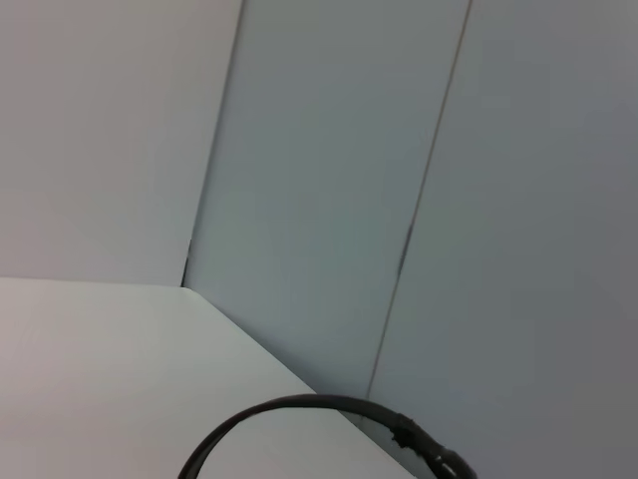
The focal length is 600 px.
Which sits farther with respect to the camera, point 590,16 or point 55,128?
point 55,128

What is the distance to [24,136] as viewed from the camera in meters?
0.71

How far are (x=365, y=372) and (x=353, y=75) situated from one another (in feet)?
1.04

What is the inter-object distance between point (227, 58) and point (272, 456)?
1.814 ft

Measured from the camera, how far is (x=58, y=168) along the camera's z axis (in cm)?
74.9

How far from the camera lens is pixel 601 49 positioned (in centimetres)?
44.9

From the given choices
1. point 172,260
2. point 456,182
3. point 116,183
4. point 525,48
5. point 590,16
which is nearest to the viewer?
point 590,16

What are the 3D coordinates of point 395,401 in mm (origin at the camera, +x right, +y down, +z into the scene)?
(67, 156, 589)

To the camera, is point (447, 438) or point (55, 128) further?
point (55, 128)

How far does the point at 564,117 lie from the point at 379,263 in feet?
0.75

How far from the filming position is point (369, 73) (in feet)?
2.10

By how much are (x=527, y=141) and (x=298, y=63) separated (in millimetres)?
337

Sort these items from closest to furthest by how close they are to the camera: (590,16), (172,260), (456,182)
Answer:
(590,16) → (456,182) → (172,260)

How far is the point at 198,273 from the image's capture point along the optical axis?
0.89 meters

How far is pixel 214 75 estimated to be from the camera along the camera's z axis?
83.3 centimetres

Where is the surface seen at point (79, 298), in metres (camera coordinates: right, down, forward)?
(-0.301, 0.071, 0.742)

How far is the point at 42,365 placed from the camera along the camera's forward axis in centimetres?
55.3

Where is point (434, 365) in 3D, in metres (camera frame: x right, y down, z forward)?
(0.099, 0.115, 0.555)

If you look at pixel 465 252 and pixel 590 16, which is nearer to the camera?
pixel 590 16

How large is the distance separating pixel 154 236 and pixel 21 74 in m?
0.27

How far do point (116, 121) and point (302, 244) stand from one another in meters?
0.29

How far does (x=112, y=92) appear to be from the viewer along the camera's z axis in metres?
0.76

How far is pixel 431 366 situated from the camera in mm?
557
